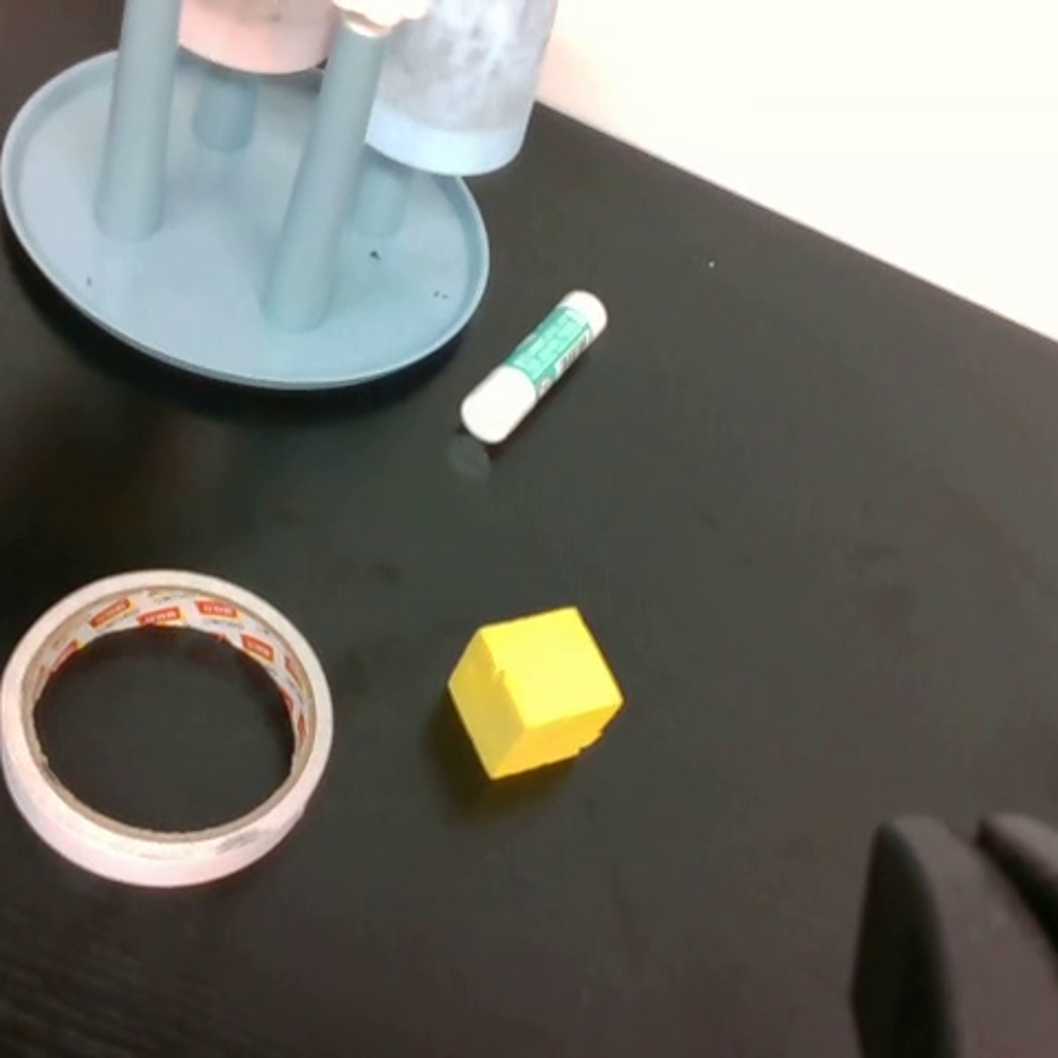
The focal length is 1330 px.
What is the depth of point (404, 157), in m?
0.462
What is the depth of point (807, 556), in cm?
49.2
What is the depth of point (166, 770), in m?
0.372
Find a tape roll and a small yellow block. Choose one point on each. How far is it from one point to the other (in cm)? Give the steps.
Tape roll: at (106, 847), depth ≈ 34.0 cm
Small yellow block: at (536, 695), depth ≈ 38.3 cm
Gap in the image plane ≈ 11.8 cm
Depth gap = 38.3 − 34.0 = 4.3 cm
Distance = √(gap in the image plane² + depth gap²) = √(11.8² + 4.3²) = 12.6 cm
